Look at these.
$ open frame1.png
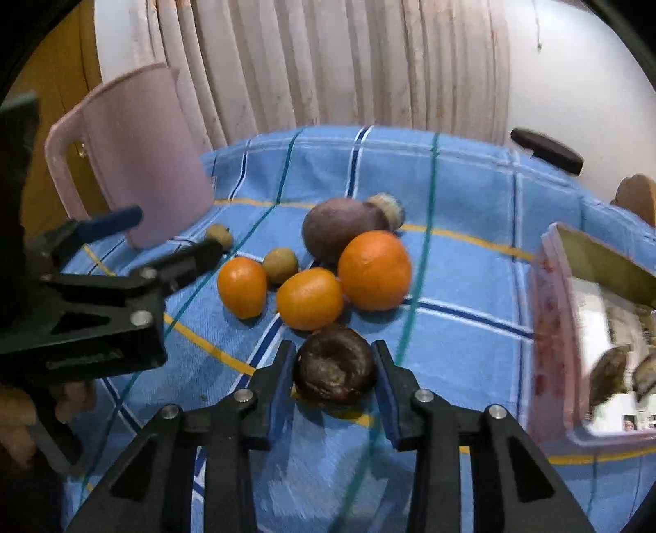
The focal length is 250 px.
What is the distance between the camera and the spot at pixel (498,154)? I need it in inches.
6.9 inches
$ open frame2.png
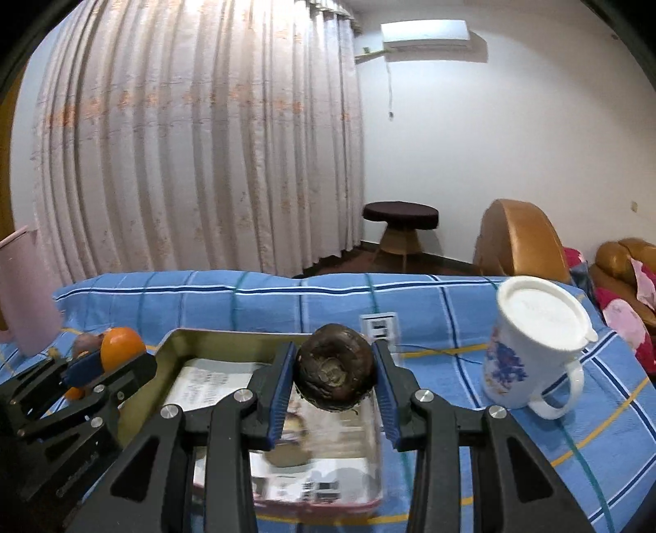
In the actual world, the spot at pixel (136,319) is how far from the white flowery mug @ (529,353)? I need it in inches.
17.1 inches
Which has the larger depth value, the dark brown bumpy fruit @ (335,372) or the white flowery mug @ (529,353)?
the white flowery mug
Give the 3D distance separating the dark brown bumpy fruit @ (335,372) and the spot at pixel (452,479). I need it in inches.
2.6 inches
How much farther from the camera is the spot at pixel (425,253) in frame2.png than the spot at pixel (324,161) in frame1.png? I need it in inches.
81.6 inches
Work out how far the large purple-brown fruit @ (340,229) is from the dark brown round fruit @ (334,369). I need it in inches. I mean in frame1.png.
3.4 inches
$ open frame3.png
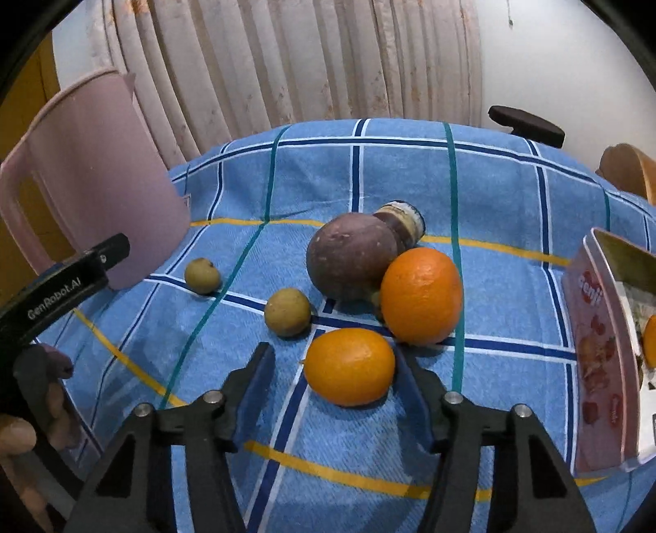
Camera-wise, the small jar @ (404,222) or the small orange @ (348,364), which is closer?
the small orange
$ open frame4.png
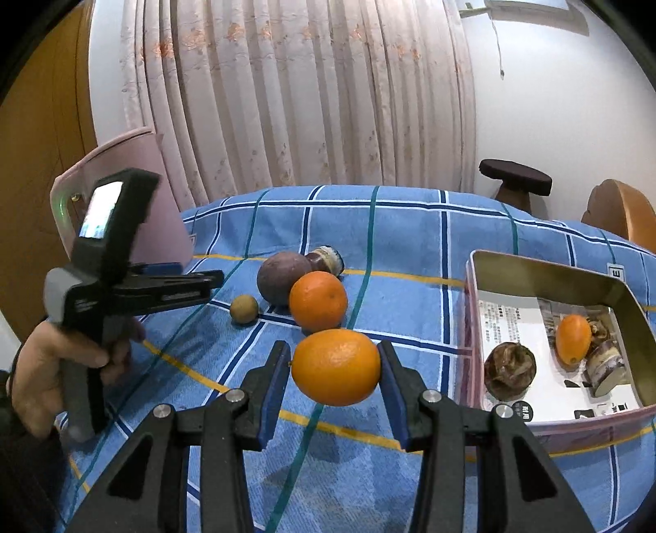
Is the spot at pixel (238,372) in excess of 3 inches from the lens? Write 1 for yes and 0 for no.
1
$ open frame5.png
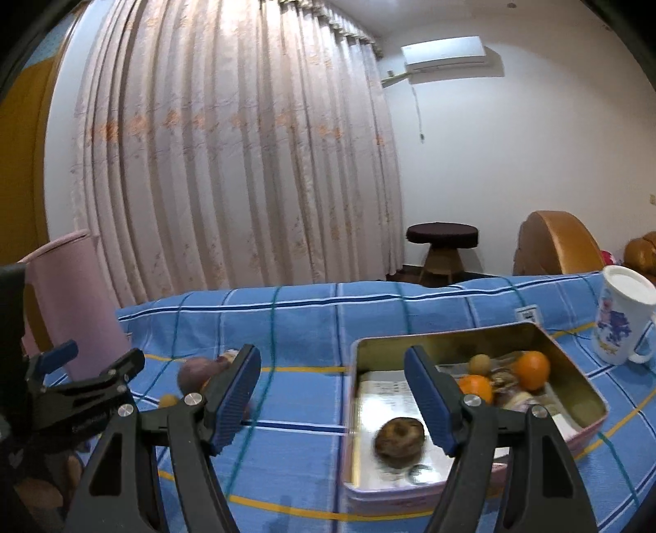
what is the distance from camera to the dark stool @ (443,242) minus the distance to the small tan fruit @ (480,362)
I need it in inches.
60.4 inches
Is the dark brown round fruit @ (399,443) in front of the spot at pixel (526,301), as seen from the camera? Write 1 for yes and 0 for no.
1
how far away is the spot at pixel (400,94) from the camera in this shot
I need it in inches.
75.0 inches
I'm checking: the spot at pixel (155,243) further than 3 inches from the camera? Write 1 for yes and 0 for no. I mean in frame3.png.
1
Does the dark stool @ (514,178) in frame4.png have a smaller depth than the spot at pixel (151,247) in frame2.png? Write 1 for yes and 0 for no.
0
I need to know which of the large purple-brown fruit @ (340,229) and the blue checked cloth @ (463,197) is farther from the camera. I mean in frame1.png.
the blue checked cloth
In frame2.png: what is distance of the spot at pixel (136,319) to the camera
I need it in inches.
10.6 inches
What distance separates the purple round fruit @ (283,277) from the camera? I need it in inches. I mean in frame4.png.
7.9 inches
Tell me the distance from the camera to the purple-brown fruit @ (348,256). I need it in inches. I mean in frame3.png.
4.6 inches
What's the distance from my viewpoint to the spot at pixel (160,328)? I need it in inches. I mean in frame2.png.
10.4 inches
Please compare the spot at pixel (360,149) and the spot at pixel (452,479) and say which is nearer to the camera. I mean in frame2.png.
the spot at pixel (452,479)
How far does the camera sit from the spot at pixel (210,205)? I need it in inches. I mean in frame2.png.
44.4 inches
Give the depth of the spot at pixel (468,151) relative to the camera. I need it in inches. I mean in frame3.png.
6.1 inches
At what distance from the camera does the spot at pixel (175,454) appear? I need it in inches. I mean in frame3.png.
3.7 inches
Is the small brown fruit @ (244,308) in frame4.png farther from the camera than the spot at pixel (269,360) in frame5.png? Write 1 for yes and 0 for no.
0
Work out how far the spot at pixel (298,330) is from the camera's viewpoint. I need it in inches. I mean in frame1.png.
5.9 inches
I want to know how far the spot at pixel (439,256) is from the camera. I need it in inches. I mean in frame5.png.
72.5 inches
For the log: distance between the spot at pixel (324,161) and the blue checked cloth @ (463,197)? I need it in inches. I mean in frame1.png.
5.5 inches
